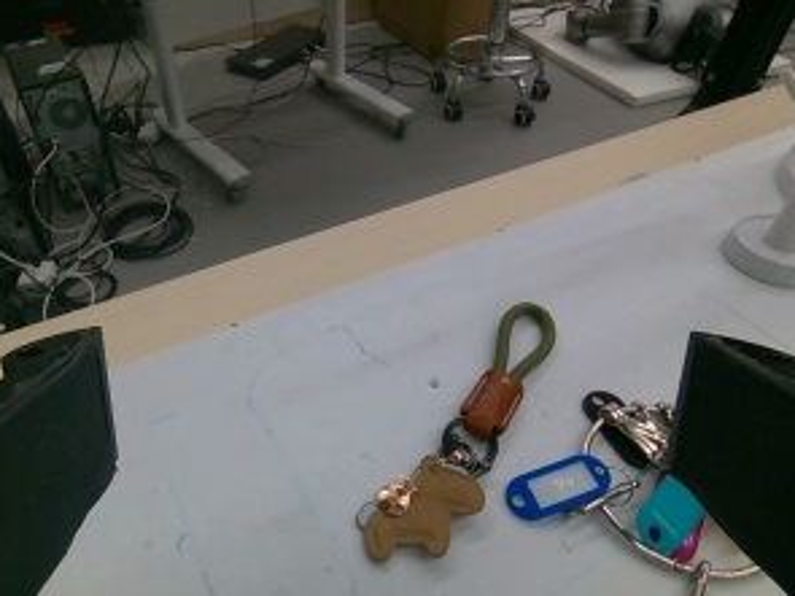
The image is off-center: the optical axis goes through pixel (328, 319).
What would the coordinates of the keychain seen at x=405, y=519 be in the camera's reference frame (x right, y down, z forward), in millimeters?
(33, 87, 254)
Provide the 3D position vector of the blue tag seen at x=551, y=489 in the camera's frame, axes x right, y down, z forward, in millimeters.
(101, 78, 265)
